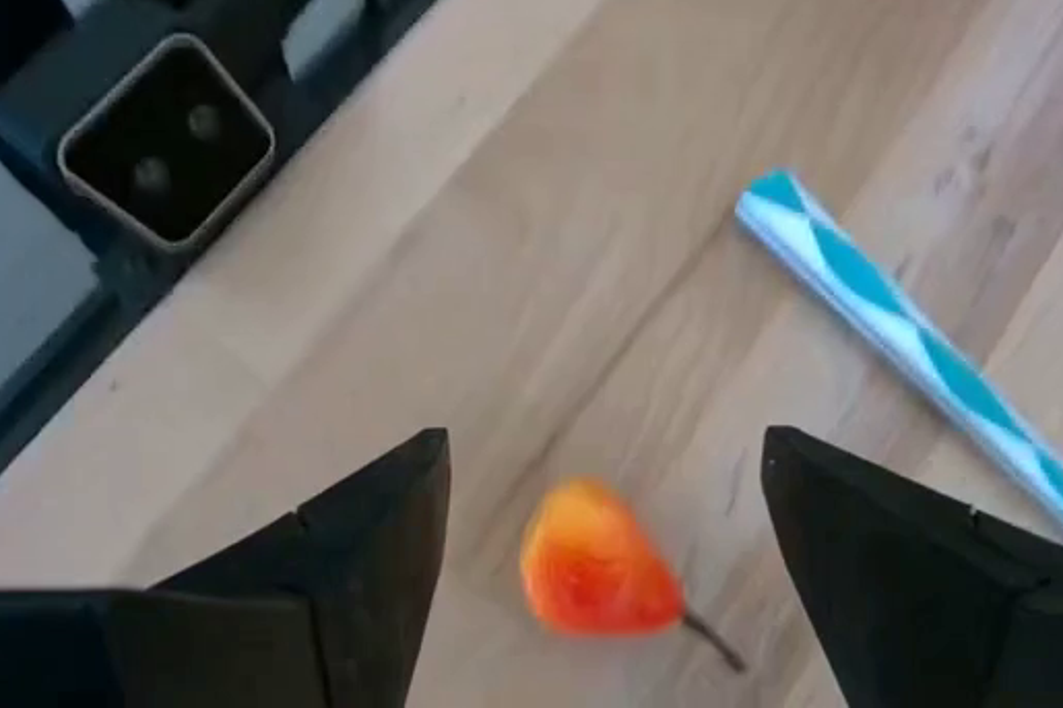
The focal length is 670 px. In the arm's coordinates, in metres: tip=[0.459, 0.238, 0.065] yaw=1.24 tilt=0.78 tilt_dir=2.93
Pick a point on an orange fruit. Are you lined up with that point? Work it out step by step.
Orange fruit: pixel (597, 564)
Spot straight below the gripper: (607, 488)
Offset right in the picture ≈ -0.002 m
Offset up in the picture ≈ -0.015 m
Picture right, in the arm's axes = (cos(yaw), sin(yaw)) = (cos(1.24), sin(1.24)) = (0.325, 0.946)
Picture up, in the arm's axes = (-sin(yaw), cos(yaw)) = (-0.946, 0.325)
Move = offset right × picture right + offset up × picture up = -0.002 × (0.325, 0.946) + (-0.015) × (-0.946, 0.325) = (0.014, -0.007) m
New position = tip + move = (0.459, 0.238) + (0.014, -0.007) = (0.473, 0.231) m
Distance to move = √(0.014² + (-0.007)²) = 0.016 m
Lined up (within 0.02 m)? 0.016 < 0.02, so yes
